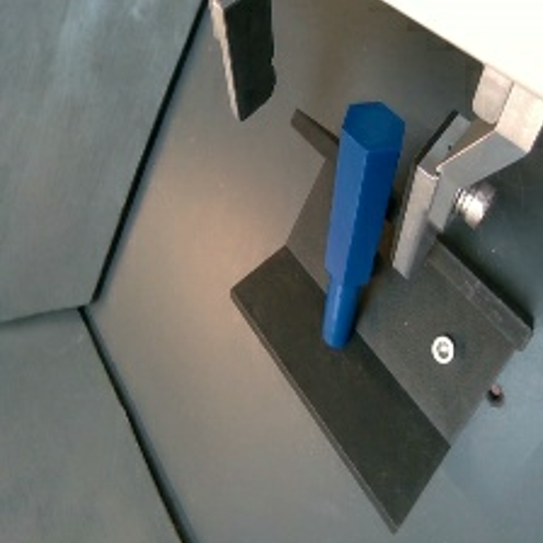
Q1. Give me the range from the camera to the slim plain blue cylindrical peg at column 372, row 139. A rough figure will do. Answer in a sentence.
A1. The slim plain blue cylindrical peg at column 372, row 139 has a depth from the camera of 12 cm.

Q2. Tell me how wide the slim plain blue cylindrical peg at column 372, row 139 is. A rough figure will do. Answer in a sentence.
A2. From the image, the width of the slim plain blue cylindrical peg at column 372, row 139 is estimated at 2 cm.

